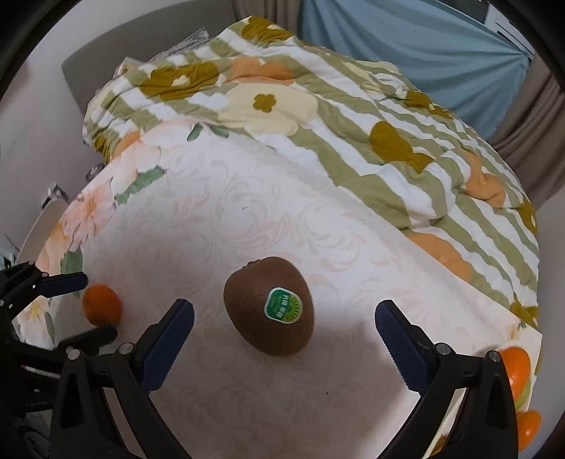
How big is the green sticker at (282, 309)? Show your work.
Physical span ≈ 1.8 cm
Endpoints: (278, 322), (289, 290)
Apparent span = √((289 - 278)² + (322 - 290)²) = 34 px
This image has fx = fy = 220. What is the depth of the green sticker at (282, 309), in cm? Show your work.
Depth = focal length × physical span / apparent span = 220 × 1.8 / 34 = 11.6 cm
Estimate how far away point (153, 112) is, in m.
0.554
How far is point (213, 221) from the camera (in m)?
0.180
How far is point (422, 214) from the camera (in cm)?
35.4
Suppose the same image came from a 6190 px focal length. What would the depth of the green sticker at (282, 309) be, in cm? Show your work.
Depth = focal length × physical span / apparent span = 6190 × 1.8 / 34 = 327.7 cm
